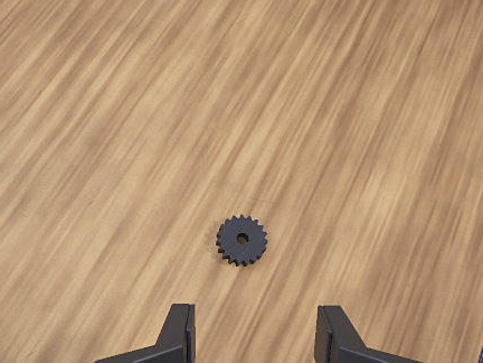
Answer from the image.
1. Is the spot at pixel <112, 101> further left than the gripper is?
yes
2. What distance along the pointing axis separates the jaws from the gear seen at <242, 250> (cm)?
10.5cm
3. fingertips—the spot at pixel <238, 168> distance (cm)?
15.1cm
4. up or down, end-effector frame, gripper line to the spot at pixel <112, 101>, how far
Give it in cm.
up: 7.7cm
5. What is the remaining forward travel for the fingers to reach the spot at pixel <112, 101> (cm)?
16.4cm
